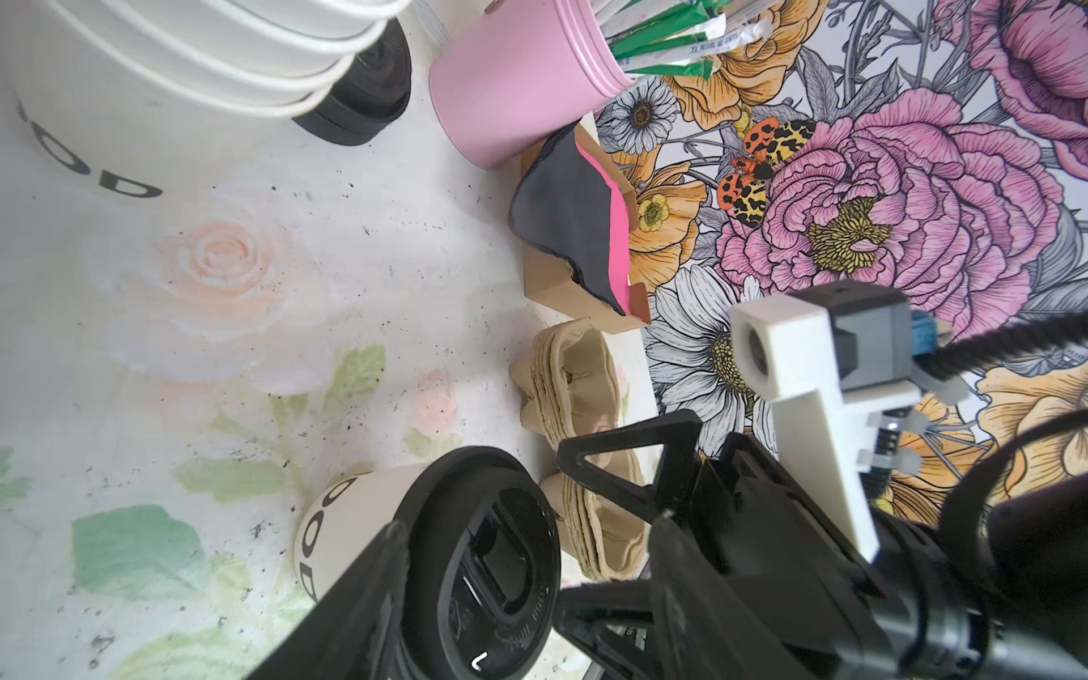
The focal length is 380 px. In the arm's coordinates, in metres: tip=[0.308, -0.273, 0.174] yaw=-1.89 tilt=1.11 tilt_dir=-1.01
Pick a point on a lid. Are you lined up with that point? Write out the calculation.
Lid: at (481, 591)
Spot straight below the gripper: (277, 499)
Offset right in the picture ≈ 0.027 m
Offset up in the picture ≈ -0.023 m
Picture right, in the arm's axes = (cos(yaw), sin(yaw)) = (cos(-1.89), sin(-1.89)) = (-0.314, -0.949)
Picture up, in the arm's axes = (-sin(yaw), cos(yaw)) = (0.949, -0.314)
Move = offset right × picture right + offset up × picture up = 0.027 × (-0.314, -0.949) + (-0.023) × (0.949, -0.314) = (-0.030, -0.018) m
Target = tip + move = (0.308, -0.273) + (-0.030, -0.018) = (0.278, -0.291) m
Length of the move = √((-0.030)² + (-0.018)²) = 0.035 m
Lined up (within 0.02 m)? 0.035 ≥ 0.02, so no
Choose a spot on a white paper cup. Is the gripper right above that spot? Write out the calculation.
White paper cup: at (145, 137)
Spot straight below the gripper: (277, 499)
Offset right in the picture ≈ -0.081 m
Offset up in the picture ≈ 0.123 m
Picture right, in the arm's axes = (cos(yaw), sin(yaw)) = (cos(-1.89), sin(-1.89)) = (-0.314, -0.949)
Picture up, in the arm's axes = (-sin(yaw), cos(yaw)) = (0.949, -0.314)
Move = offset right × picture right + offset up × picture up = -0.081 × (-0.314, -0.949) + 0.123 × (0.949, -0.314) = (0.142, 0.038) m
Target = tip + move = (0.308, -0.273) + (0.142, 0.038) = (0.450, -0.235) m
Length of the move = √(0.142² + 0.038²) = 0.147 m
Lined up (within 0.02 m)? 0.147 ≥ 0.02, so no
